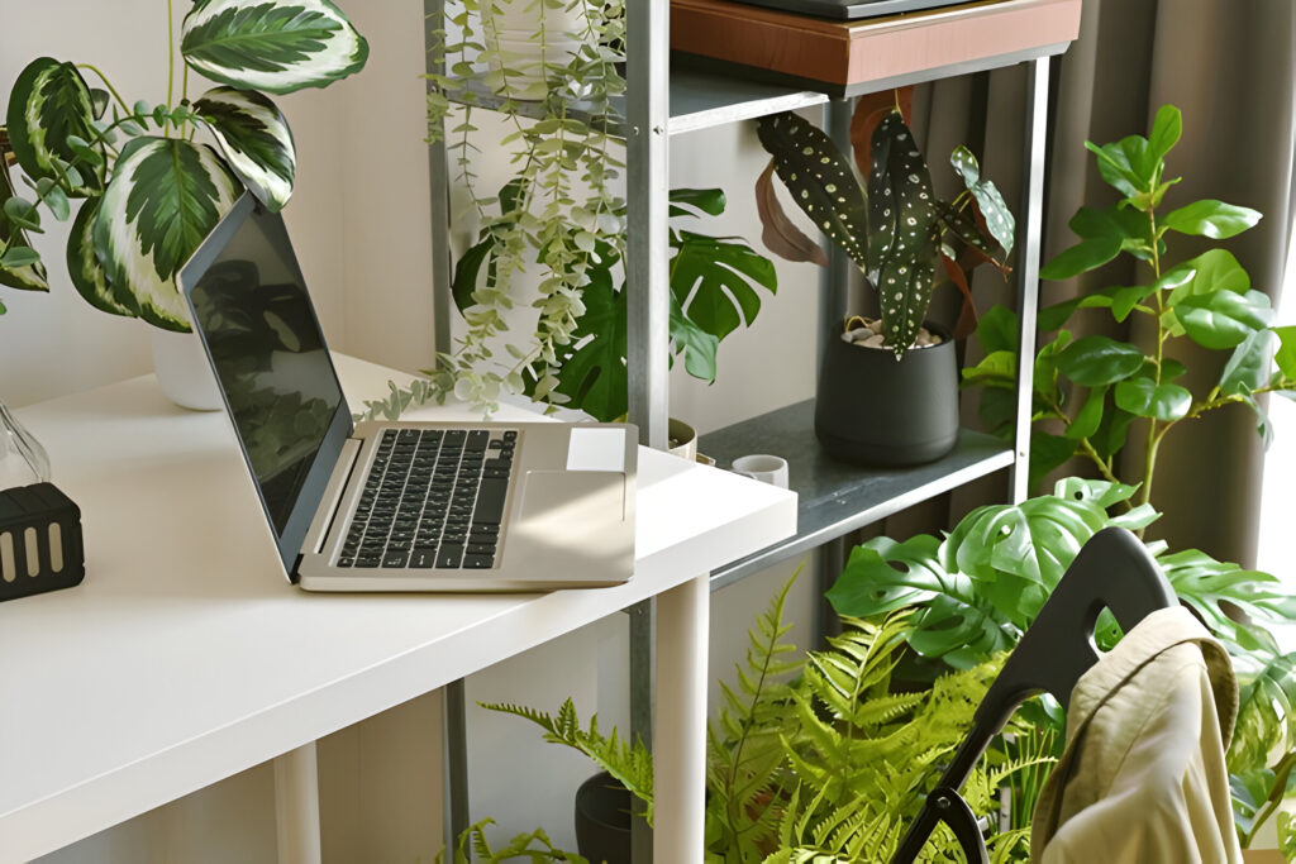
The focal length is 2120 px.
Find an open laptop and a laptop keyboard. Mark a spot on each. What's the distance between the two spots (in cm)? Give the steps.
Open laptop: pixel (396, 466), depth ≈ 159.9 cm
Laptop keyboard: pixel (433, 500), depth ≈ 155.1 cm
Offset in the image plane ≈ 4.1 cm
Depth offset = 159.9 − 155.1 = 4.8 cm
Distance = √(offset in the image plane² + depth offset²) = √(4.1² + 4.8²) = 6.3 cm
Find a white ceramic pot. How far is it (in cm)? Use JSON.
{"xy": [184, 371], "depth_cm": 171.0}
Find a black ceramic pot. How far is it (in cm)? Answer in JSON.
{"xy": [887, 402], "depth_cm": 206.5}
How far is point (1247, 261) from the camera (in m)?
2.083
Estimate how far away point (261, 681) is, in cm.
134.5
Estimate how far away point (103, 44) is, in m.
1.775
